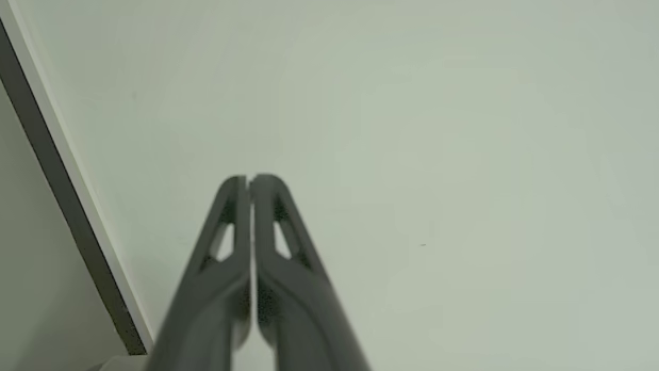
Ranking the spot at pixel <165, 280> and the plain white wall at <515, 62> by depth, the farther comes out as the spot at pixel <165, 280>.
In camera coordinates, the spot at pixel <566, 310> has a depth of 0.969 m.
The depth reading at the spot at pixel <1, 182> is 0.687 m.
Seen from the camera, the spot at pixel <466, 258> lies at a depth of 0.905 m.
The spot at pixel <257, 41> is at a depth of 0.693 m.
